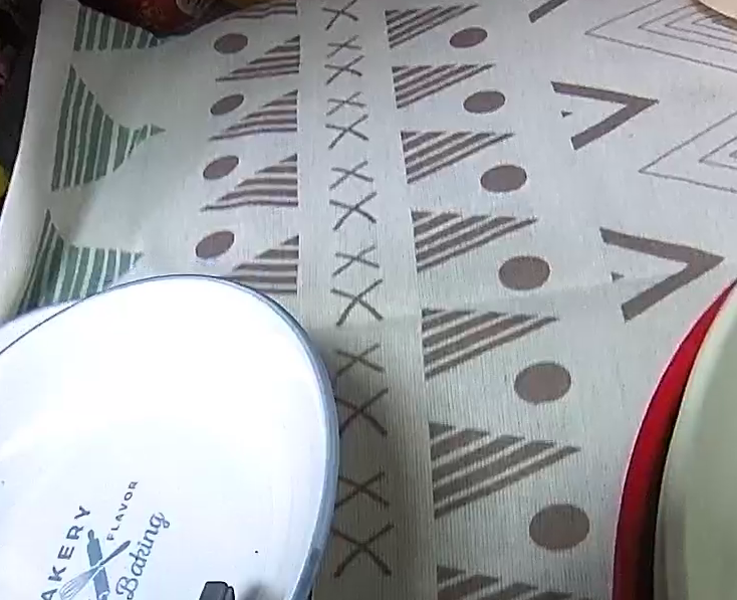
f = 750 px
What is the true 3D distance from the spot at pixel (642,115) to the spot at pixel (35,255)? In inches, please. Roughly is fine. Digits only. 11
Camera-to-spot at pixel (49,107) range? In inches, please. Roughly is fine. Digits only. 13
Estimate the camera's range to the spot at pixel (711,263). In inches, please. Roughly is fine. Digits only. 10
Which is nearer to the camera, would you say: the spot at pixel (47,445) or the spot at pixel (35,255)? spot at pixel (47,445)
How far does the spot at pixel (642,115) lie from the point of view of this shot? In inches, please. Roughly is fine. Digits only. 11
